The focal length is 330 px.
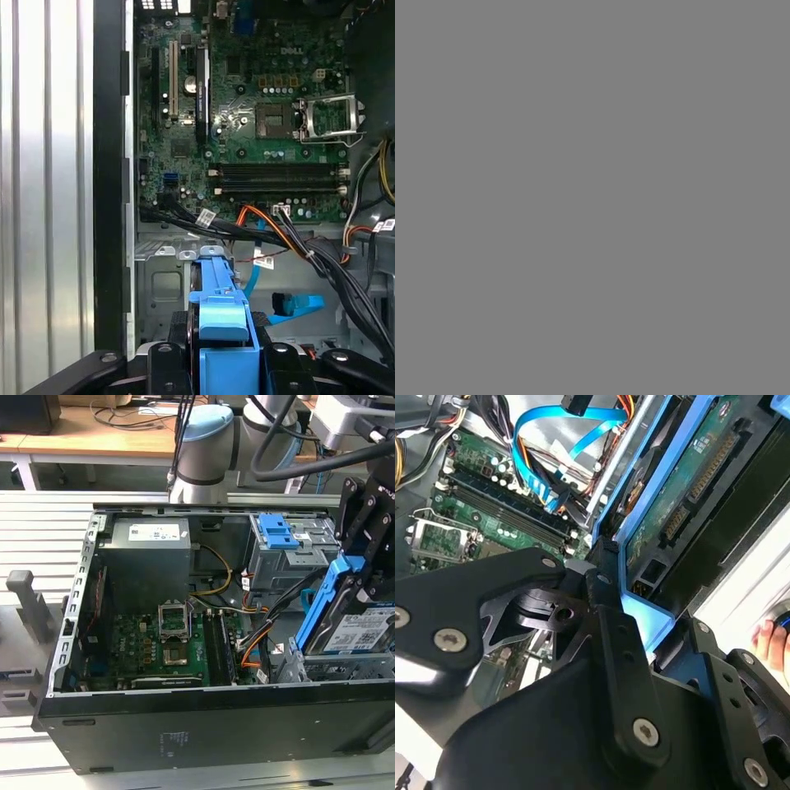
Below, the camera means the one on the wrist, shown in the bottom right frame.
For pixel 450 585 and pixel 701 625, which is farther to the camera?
pixel 701 625

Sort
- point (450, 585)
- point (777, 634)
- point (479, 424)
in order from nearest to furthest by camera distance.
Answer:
point (450, 585) → point (479, 424) → point (777, 634)

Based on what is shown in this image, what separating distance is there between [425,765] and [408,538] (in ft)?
1.173

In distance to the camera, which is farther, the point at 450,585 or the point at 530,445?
the point at 530,445

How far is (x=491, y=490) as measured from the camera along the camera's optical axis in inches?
13.33

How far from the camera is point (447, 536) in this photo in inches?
15.39

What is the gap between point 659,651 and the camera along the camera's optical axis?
0.127m

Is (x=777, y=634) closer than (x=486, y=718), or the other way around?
(x=486, y=718)

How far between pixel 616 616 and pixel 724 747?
0.043 metres

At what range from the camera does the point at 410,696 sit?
0.063 m

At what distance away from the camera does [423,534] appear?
382mm

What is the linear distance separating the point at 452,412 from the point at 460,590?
0.944 ft

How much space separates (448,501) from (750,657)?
354 mm

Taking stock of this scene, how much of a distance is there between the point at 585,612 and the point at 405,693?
5.6 cm

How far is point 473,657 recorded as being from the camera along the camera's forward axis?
0.066 m

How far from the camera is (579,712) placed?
69 mm

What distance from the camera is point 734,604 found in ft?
1.424

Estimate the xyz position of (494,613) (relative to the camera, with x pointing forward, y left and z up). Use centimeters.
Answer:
(9.1, 2.7, -0.6)

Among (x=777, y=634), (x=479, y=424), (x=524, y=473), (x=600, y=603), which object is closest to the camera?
(x=600, y=603)

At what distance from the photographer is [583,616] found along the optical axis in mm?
107

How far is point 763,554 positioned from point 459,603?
0.403 m

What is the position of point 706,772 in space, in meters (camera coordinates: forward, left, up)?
(0.067, -0.024, -0.038)

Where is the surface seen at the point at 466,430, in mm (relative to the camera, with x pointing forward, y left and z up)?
(334, 127, 163)
